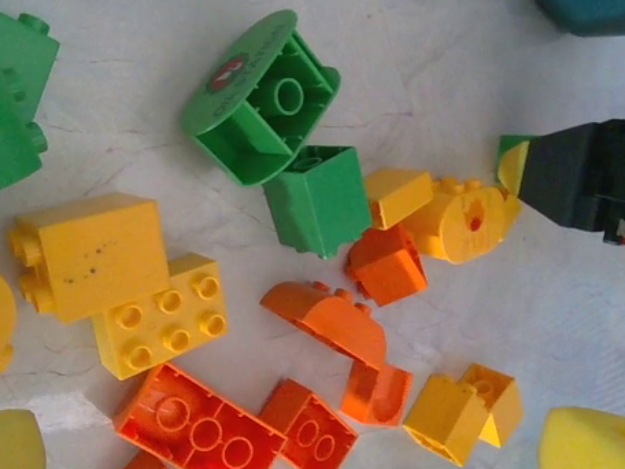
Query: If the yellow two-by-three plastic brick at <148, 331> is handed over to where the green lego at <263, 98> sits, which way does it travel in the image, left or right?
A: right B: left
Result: A
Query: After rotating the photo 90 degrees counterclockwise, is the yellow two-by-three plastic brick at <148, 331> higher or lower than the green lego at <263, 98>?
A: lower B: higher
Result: A
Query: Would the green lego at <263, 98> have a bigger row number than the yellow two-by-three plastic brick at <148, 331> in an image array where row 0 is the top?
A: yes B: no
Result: B
